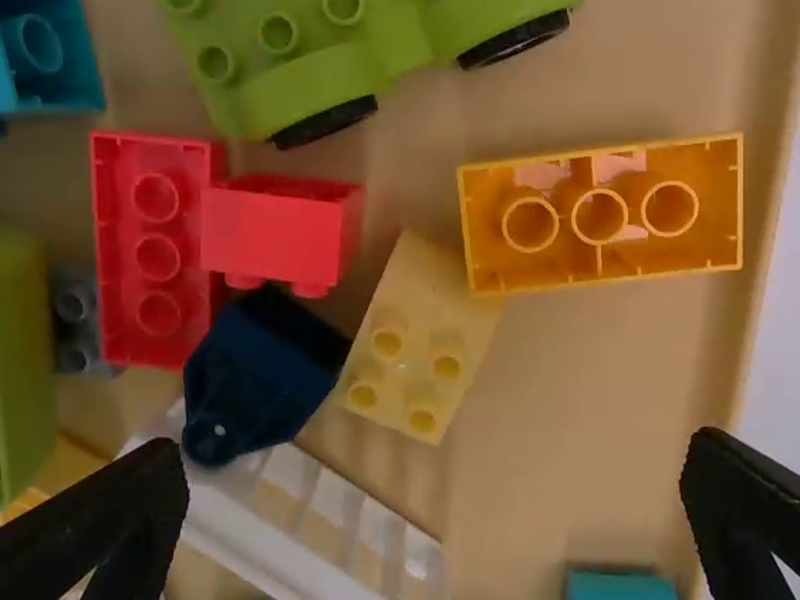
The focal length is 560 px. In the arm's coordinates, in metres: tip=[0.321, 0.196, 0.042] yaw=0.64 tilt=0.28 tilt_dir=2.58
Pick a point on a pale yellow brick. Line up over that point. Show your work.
Pale yellow brick: pixel (417, 323)
Going straight down, the gripper lands at: (453, 364)
Error right in the image ≈ -0.010 m
Error up in the image ≈ 0.010 m
Image right, in the arm's axes = (cos(yaw), sin(yaw)) = (cos(0.64), sin(0.64)) = (0.802, 0.597)
Image up, in the arm's axes = (-sin(yaw), cos(yaw)) = (-0.597, 0.802)
Move = error right × image right + error up × image up = -0.010 × (0.802, 0.597) + 0.010 × (-0.597, 0.802) = (-0.014, 0.002) m
New position = tip + move = (0.321, 0.196) + (-0.014, 0.002) = (0.307, 0.198) m
Length of the move = √((-0.014)² + 0.002²) = 0.014 m
Lined up before the move (within 0.02 m)? 0.014 < 0.02, so yes
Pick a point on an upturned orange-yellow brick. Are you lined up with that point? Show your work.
Upturned orange-yellow brick: pixel (675, 209)
Going straight down, the gripper lands at: (453, 364)
Error right in the image ≈ 0.053 m
Error up in the image ≈ 0.039 m
Image right, in the arm's axes = (cos(yaw), sin(yaw)) = (cos(0.64), sin(0.64)) = (0.802, 0.597)
Image up, in the arm's axes = (-sin(yaw), cos(yaw)) = (-0.597, 0.802)
Move = error right × image right + error up × image up = 0.053 × (0.802, 0.597) + 0.039 × (-0.597, 0.802) = (0.019, 0.063) m
New position = tip + move = (0.321, 0.196) + (0.019, 0.063) = (0.340, 0.259) m
Length of the move = √(0.019² + 0.063²) = 0.066 m
Lined up (within 0.02 m)? 0.066 ≥ 0.02, so no
